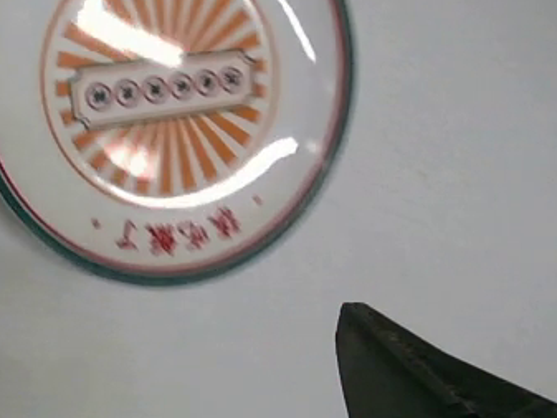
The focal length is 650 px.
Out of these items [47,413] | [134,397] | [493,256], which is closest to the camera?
[47,413]

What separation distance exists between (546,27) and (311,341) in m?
0.235

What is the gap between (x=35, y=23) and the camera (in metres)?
0.256

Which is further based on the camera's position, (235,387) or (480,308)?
(480,308)

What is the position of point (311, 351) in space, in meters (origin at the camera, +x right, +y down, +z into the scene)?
(0.018, 0.081, 0.371)

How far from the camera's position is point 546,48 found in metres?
0.423

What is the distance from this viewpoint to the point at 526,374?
1.567 feet

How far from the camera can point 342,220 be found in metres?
0.365

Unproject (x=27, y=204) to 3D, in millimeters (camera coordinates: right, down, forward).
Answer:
(-106, -2, 264)

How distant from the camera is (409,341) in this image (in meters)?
0.118

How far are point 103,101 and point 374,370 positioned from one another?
19.6 cm

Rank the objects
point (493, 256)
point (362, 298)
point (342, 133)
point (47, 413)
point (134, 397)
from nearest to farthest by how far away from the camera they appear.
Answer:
1. point (47, 413)
2. point (134, 397)
3. point (342, 133)
4. point (362, 298)
5. point (493, 256)

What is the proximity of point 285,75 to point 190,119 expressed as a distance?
54 millimetres

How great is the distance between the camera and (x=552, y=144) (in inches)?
17.46

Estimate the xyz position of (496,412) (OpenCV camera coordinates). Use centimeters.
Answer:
(2.8, 2.6, 8.6)

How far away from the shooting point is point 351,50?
1.093ft

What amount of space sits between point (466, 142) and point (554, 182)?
0.282 ft

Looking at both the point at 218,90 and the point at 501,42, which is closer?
the point at 218,90

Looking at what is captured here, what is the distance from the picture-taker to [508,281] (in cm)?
44.8

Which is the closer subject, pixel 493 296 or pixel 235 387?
pixel 235 387

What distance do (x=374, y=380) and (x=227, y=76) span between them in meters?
0.209

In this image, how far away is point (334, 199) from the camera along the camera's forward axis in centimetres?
35.9

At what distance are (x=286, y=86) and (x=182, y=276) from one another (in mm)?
106
